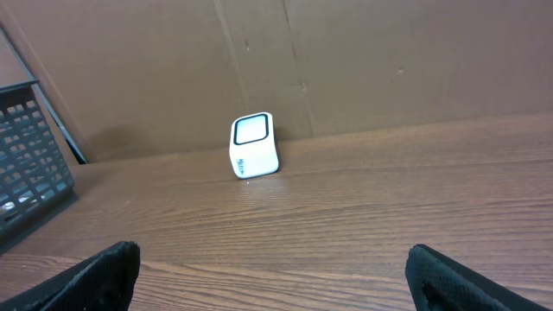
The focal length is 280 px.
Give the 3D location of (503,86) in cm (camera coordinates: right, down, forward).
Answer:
(41.1, -12.1, 49.8)

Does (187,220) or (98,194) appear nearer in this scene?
(187,220)

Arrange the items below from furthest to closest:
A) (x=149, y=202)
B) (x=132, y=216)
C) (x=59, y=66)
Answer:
(x=59, y=66), (x=149, y=202), (x=132, y=216)

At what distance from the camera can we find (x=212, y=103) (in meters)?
0.699

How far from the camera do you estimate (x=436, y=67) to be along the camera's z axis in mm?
515

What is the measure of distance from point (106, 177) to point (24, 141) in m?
0.229

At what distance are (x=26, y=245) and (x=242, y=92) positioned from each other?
20.89 inches

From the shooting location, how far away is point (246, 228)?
416 mm

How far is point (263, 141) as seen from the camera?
1.757 feet

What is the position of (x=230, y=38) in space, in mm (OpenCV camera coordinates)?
(-95, -251, 606)

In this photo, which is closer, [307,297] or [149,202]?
[307,297]

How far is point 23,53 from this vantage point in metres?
0.817

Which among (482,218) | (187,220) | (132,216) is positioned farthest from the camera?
(132,216)

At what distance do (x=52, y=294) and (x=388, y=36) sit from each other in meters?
0.579

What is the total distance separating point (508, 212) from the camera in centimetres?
31.7

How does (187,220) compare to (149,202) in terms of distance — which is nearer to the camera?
(187,220)

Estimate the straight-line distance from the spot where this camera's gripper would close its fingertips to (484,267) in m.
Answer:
0.277

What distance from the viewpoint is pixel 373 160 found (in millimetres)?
496

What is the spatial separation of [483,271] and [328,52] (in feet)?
1.449

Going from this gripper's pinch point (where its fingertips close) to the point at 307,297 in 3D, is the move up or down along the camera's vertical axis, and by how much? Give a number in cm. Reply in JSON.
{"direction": "down", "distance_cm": 11.3}

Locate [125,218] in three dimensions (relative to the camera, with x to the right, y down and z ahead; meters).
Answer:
(-0.284, 0.124, 0.534)

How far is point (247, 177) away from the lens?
55.5cm

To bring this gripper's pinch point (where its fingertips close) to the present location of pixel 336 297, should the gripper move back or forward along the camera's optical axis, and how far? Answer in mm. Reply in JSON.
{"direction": "forward", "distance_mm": 184}

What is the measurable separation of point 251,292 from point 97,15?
29.16 inches

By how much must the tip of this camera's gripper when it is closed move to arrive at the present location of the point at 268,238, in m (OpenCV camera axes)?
(-0.008, 0.080, 0.289)

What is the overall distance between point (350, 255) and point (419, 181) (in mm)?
170

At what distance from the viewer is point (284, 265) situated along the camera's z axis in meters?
0.333
